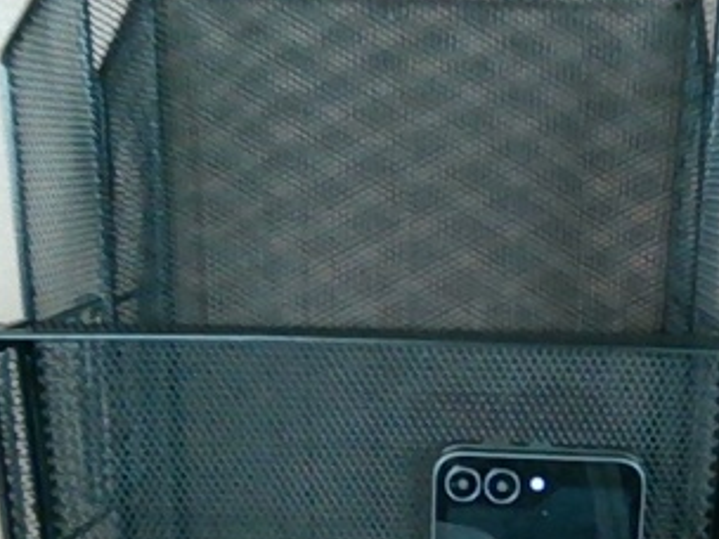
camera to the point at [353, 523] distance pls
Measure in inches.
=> 17.5in.
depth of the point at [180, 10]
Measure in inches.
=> 17.2in.
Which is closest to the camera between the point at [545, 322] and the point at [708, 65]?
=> The point at [708, 65].
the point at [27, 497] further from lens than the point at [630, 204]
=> No.
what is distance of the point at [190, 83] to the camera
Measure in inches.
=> 17.4in.
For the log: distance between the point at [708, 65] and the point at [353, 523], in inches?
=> 10.4in.
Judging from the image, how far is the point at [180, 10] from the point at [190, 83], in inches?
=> 1.2in.
